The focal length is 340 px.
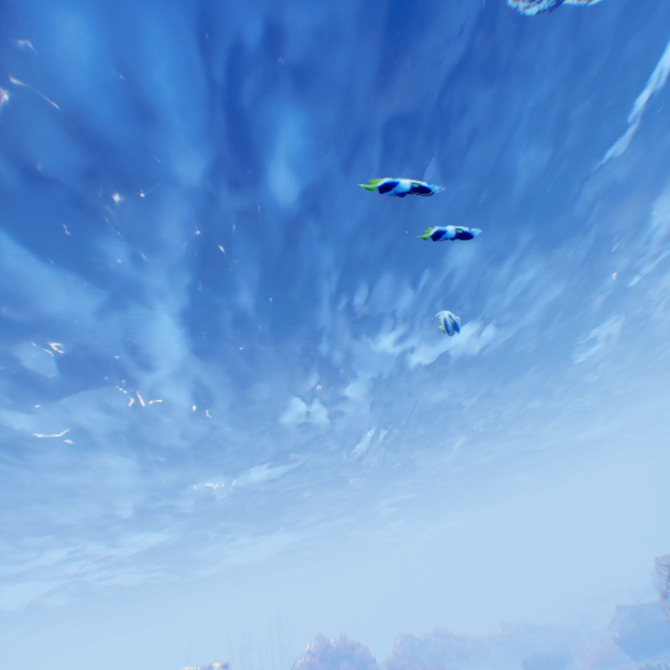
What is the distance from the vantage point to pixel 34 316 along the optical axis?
9188 mm

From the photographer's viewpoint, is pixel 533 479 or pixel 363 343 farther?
pixel 533 479

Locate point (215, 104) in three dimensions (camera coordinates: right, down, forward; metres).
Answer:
(-2.44, -4.70, 6.82)

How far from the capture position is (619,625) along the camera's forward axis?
1686cm

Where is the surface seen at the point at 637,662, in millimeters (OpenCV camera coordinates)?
(14066, 15236, 15602)

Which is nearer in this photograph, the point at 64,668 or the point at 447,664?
the point at 447,664

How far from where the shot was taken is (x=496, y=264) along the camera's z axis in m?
12.5

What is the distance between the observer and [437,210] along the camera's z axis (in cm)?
1010

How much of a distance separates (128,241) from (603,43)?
40.6 feet

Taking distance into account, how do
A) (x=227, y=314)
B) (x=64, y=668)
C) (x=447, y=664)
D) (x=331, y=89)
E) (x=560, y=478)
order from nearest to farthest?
(x=331, y=89) < (x=227, y=314) < (x=447, y=664) < (x=560, y=478) < (x=64, y=668)

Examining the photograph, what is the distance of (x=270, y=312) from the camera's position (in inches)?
446

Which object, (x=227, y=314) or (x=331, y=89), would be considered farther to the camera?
(x=227, y=314)

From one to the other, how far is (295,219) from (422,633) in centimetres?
2880

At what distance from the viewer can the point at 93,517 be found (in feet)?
62.9

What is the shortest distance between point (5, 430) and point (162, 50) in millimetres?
13743

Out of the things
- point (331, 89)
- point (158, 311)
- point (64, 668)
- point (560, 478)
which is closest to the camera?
point (331, 89)

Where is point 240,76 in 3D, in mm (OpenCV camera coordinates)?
(-1870, -5094, 6613)

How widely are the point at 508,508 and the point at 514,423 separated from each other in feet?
146

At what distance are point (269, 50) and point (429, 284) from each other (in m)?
8.39

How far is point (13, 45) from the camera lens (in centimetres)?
556

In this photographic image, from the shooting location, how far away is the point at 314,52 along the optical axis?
6.64 m

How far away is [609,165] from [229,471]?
71.3ft

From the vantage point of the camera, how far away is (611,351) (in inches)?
834
